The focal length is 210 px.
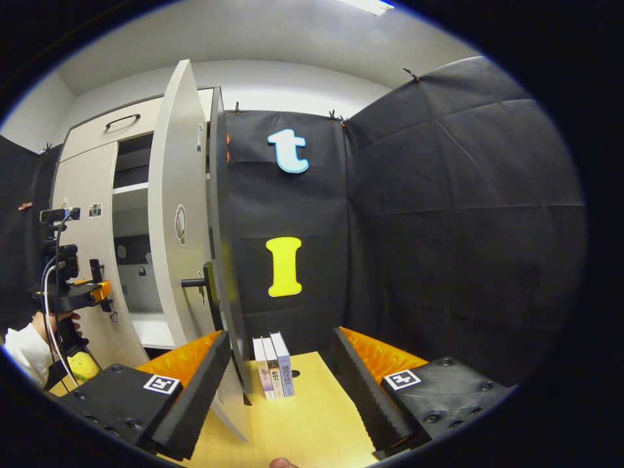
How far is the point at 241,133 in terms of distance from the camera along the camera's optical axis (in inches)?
17.41

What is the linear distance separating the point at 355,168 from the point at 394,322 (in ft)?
1.392

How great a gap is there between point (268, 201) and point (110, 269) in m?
0.364

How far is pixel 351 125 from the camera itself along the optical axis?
522 mm

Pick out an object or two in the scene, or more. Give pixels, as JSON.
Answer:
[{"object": "wooden counter", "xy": [309, 422]}]

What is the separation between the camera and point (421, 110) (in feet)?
0.972

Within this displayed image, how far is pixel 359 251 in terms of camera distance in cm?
50.0

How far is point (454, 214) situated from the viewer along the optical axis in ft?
0.914

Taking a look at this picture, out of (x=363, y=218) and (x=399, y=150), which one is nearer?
(x=399, y=150)

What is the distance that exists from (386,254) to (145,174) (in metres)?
0.512

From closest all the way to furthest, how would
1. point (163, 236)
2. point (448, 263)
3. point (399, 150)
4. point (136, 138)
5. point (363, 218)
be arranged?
1. point (163, 236)
2. point (136, 138)
3. point (448, 263)
4. point (399, 150)
5. point (363, 218)

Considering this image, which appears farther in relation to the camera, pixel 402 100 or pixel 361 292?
pixel 361 292

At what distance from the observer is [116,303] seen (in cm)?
14.2

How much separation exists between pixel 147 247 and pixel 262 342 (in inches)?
10.91

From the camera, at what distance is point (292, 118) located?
508 mm

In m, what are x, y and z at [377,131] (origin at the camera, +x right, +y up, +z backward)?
(0.166, 0.271, -0.423)

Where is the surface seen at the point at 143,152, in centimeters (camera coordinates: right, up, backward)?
(-24.2, 14.4, -21.2)

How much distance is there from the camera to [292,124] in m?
0.504
